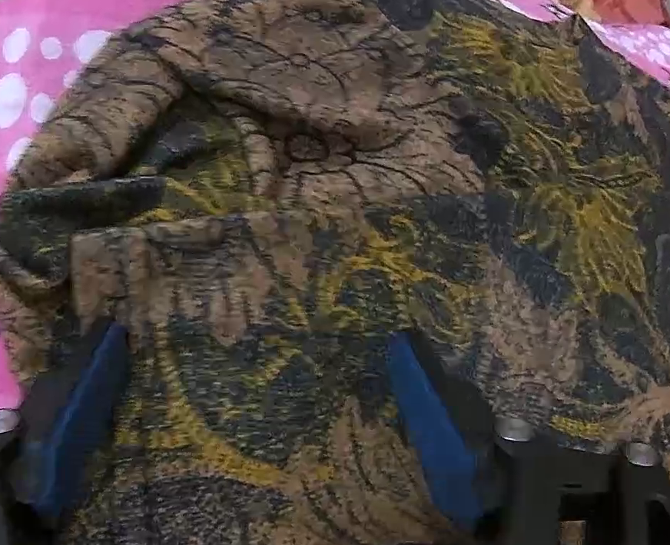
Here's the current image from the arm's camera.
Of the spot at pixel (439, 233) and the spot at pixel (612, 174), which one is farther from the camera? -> spot at pixel (612, 174)
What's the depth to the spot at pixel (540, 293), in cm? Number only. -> 14.6
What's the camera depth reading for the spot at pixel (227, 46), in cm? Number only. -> 14.6
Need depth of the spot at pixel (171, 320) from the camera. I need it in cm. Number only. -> 11.2
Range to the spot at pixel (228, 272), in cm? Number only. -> 12.0
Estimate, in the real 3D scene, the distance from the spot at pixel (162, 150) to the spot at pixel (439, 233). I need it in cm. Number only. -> 8.8
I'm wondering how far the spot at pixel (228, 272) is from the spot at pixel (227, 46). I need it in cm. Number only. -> 8.2
